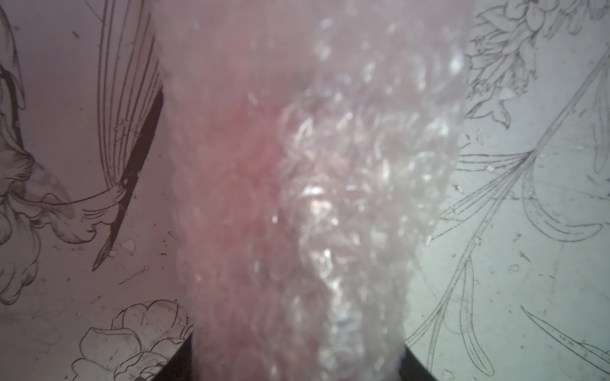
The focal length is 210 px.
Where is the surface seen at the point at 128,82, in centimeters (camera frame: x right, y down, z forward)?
(-7.9, -4.6, 9.3)

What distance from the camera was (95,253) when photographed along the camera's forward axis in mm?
105

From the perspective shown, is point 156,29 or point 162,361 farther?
point 162,361

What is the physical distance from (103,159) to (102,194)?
1.6cm

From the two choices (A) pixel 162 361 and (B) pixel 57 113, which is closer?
(B) pixel 57 113

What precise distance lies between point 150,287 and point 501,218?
0.18m

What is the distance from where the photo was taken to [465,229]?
109 mm

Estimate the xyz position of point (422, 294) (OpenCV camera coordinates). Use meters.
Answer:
(0.060, 0.050, 0.114)

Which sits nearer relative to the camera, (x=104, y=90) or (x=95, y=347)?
(x=104, y=90)

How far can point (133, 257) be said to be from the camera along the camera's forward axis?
0.347 ft

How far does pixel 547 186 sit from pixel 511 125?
0.110 feet

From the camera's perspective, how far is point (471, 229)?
10.9 cm

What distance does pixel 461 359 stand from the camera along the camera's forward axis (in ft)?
0.40

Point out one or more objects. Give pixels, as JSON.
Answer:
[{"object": "bubble wrap", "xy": [330, 165]}]

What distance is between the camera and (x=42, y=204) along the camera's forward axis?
0.328 ft

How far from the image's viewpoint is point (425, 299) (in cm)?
11.4

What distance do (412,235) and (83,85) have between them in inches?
6.61

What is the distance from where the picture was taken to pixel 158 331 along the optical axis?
0.11 meters
